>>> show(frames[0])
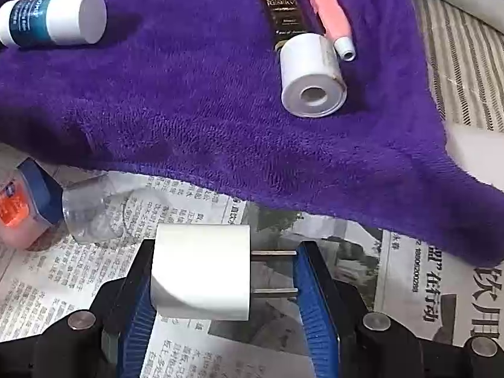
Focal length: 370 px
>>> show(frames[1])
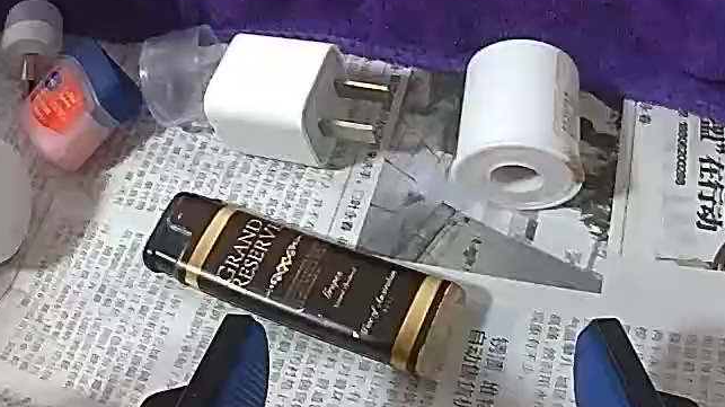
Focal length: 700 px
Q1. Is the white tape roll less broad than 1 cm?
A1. nope

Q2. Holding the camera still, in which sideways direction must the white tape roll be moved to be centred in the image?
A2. left

